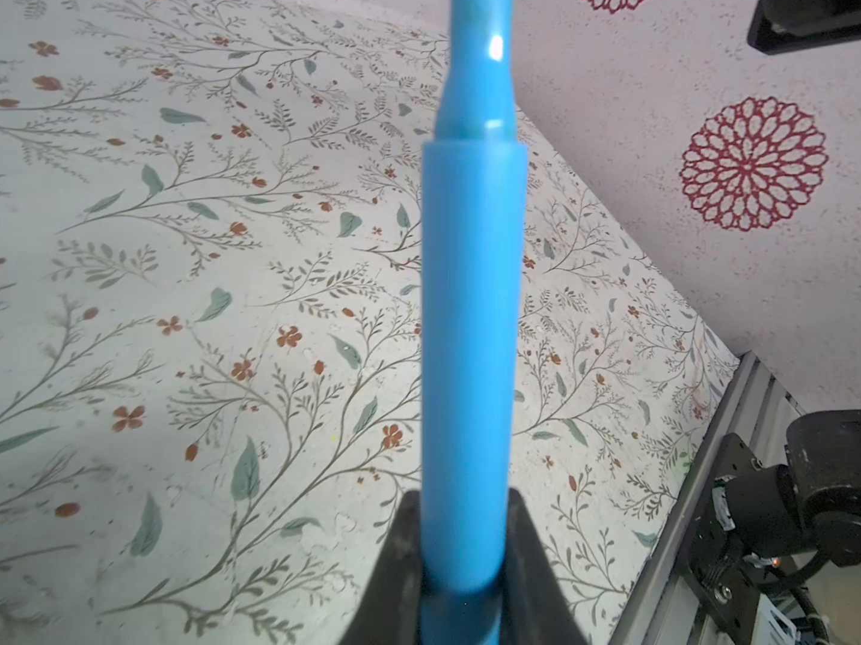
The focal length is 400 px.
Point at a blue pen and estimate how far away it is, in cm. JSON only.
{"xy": [472, 158], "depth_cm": 5.1}
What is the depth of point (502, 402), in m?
0.061
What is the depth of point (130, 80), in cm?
33.9
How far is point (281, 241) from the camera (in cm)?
32.3
